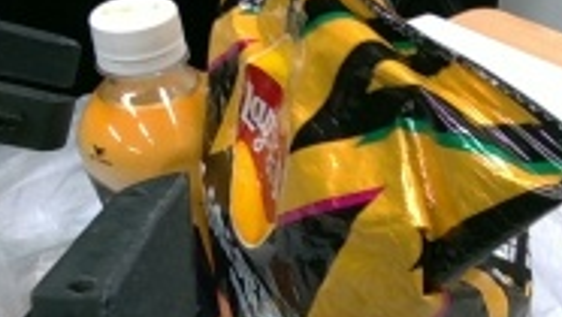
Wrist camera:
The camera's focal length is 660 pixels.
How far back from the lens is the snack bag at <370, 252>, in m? 0.124 meters
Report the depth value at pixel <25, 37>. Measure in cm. 32.3 centimeters
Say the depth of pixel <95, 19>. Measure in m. 0.224 meters
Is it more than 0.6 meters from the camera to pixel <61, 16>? yes
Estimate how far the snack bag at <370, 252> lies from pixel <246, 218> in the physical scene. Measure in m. 0.052 meters
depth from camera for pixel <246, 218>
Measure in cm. 16.9 centimeters
